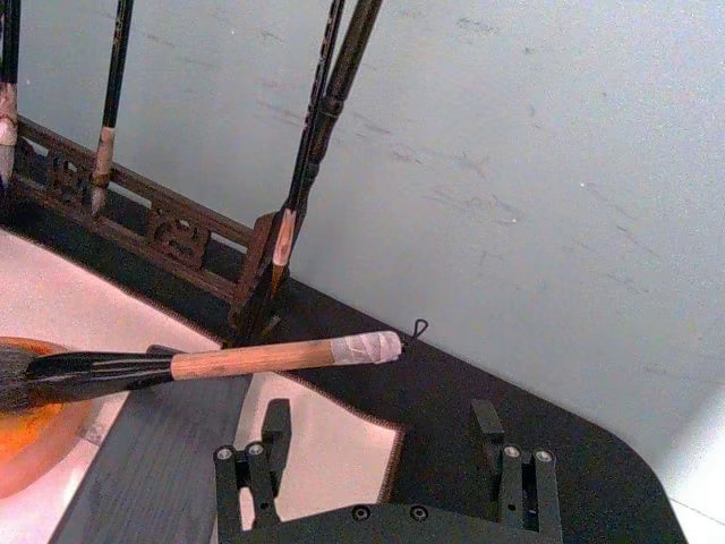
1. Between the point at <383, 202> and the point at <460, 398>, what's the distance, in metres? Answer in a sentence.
In the real scene, the point at <383, 202> and the point at <460, 398> are separated by 0.199 m, point to point.
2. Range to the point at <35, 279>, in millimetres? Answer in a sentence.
Seen from the camera, the point at <35, 279> lies at a depth of 343 mm.
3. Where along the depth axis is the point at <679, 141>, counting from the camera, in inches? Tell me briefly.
The point at <679, 141> sits 14.0 in from the camera.
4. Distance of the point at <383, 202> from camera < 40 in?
Yes.
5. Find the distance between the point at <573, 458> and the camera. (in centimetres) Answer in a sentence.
The camera sees the point at <573, 458> at a depth of 39.0 cm.
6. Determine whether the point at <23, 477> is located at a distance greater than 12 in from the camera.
No.
